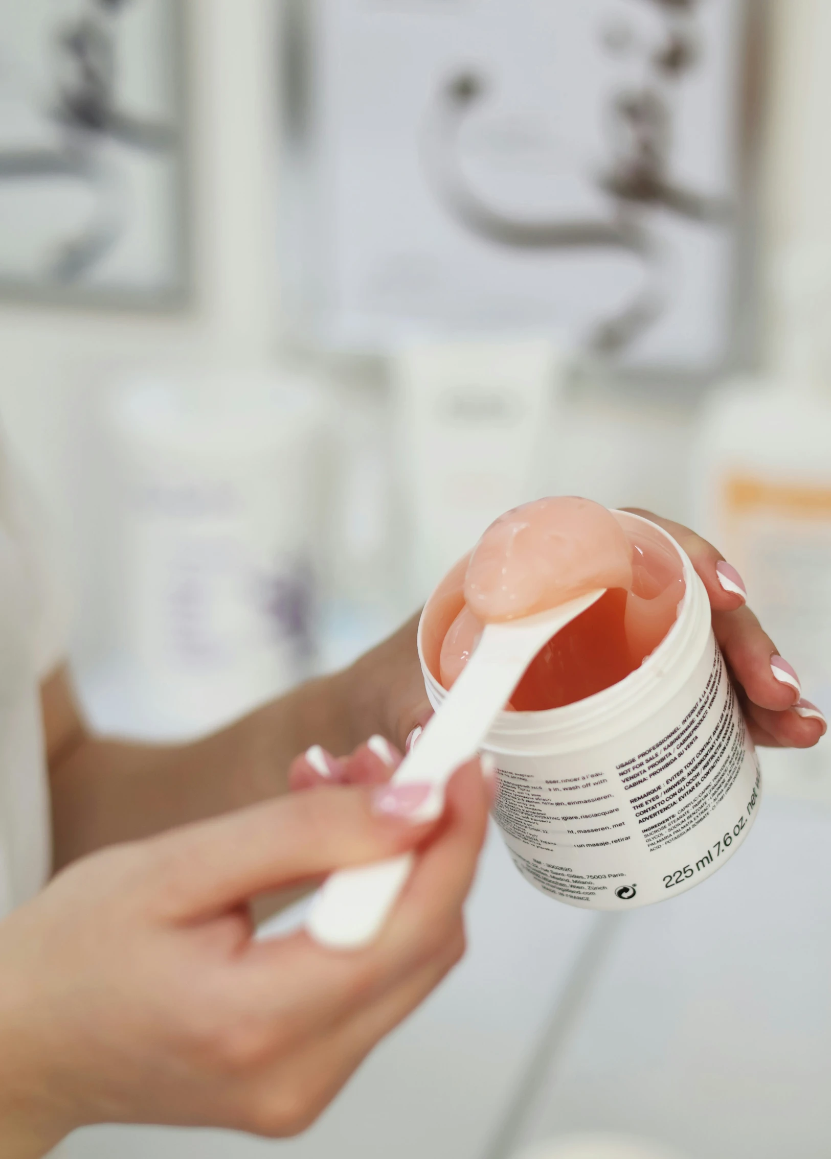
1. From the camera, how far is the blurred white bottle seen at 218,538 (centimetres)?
about 90.7 centimetres
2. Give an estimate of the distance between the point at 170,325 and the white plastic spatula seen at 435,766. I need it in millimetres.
about 697 millimetres
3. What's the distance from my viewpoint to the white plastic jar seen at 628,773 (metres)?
about 0.452 metres
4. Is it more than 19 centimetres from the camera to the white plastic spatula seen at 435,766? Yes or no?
yes
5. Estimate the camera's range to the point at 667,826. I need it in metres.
about 0.464 metres
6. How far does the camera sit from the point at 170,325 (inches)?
about 41.3 inches
